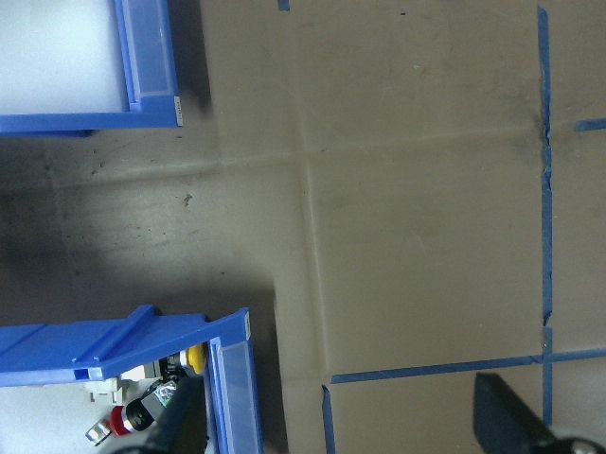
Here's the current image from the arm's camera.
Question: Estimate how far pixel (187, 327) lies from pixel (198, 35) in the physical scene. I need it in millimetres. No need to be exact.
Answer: 277 mm

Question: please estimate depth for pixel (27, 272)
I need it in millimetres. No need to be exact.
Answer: 449 mm

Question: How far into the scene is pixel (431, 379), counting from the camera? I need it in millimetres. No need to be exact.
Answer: 467 mm

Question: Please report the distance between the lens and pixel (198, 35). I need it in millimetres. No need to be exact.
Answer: 408 mm

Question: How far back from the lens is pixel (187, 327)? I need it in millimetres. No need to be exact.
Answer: 422 mm

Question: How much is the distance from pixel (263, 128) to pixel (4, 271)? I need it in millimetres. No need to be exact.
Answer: 306 mm

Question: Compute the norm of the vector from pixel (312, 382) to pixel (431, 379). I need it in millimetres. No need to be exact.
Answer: 126 mm

